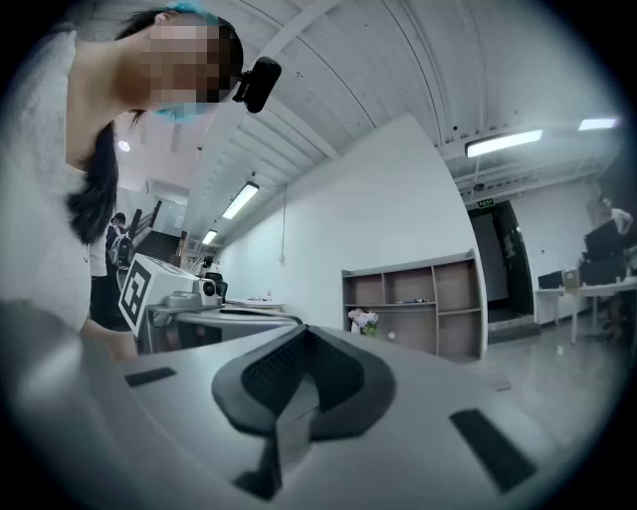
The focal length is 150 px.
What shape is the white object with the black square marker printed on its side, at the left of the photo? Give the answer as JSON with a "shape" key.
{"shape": "cube"}
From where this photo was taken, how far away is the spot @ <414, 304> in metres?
0.76 m
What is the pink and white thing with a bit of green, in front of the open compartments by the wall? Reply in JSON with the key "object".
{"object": "flowers"}
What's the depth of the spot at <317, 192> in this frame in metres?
1.75 m
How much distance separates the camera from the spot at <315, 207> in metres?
1.72 m
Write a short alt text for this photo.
Fisheye view of a person leaning over a gripper in a white-walled room
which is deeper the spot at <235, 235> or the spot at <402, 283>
the spot at <235, 235>
